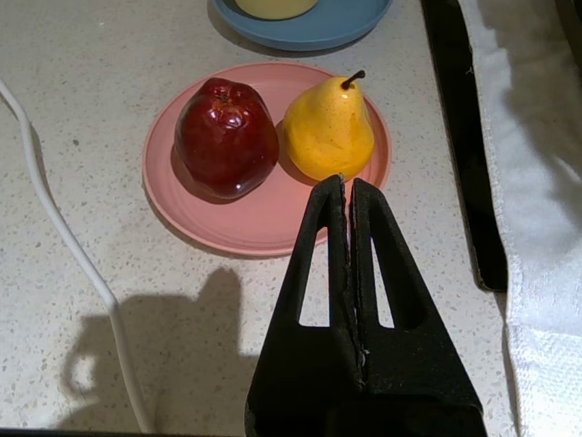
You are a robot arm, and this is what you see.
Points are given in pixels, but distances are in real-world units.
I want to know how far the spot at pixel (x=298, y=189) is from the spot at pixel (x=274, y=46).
7.3 inches
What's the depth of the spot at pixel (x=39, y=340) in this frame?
12.9 inches
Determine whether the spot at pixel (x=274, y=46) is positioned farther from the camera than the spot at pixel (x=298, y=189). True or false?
true
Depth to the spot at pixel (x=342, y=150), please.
13.4 inches
